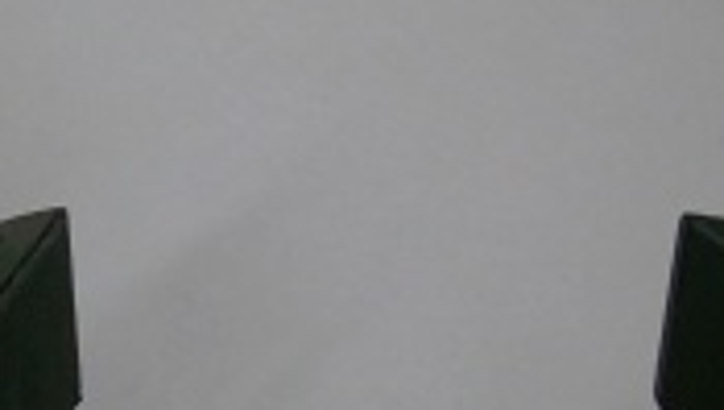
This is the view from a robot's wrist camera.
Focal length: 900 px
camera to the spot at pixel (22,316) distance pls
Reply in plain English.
That's 8.4 cm.
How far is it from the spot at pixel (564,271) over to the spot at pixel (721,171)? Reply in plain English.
6.5 cm or so.
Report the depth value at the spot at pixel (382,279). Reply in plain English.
Depth: 19.9 cm.
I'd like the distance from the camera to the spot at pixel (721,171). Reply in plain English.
About 25.1 cm.
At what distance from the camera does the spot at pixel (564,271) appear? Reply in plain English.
Approximately 21.6 cm.
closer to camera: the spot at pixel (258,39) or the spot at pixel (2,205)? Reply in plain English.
The spot at pixel (2,205) sits closer.
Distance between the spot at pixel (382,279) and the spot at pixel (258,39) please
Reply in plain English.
approx 7.0 cm
